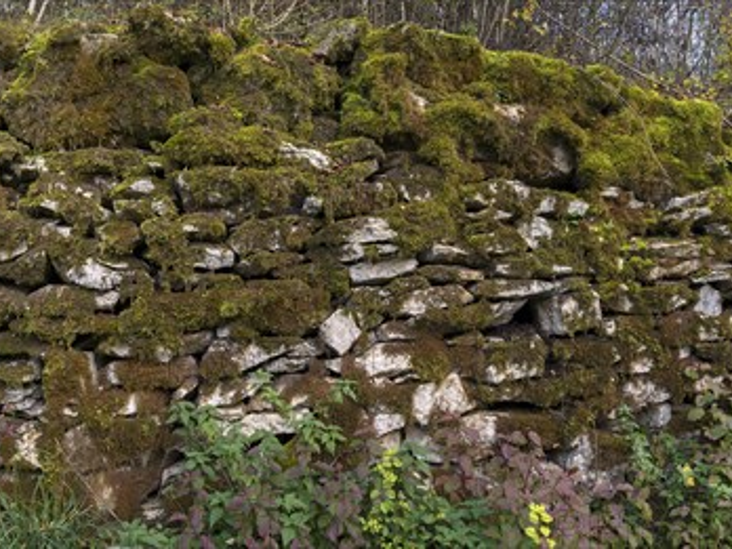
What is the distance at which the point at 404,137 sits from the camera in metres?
4.20

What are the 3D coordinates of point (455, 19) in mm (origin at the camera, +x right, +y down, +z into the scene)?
(879, -2514, 7435)

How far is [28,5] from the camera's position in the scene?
6.04m

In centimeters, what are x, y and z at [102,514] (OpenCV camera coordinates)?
(-115, 104, 321)

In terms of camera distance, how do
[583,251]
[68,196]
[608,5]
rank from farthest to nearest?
[608,5] → [583,251] → [68,196]

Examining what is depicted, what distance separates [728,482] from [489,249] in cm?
179

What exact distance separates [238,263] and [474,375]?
1.35 m

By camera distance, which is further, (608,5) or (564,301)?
(608,5)

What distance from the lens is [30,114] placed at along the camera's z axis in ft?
12.7

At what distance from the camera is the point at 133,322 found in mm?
3370

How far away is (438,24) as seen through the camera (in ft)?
24.3

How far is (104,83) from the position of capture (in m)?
3.92

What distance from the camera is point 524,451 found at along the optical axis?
393 cm

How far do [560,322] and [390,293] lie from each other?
40.3 inches

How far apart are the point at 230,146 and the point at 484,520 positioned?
215cm

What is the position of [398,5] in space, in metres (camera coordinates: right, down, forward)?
(0.31, -2.60, 7.26)

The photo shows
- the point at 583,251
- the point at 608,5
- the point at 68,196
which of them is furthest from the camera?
the point at 608,5

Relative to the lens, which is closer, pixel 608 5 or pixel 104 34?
pixel 104 34

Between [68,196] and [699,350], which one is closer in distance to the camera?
[68,196]

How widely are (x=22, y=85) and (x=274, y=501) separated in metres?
2.63

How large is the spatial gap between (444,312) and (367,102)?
1.31 metres

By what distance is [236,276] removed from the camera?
11.7 feet

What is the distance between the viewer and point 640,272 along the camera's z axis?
4550 mm
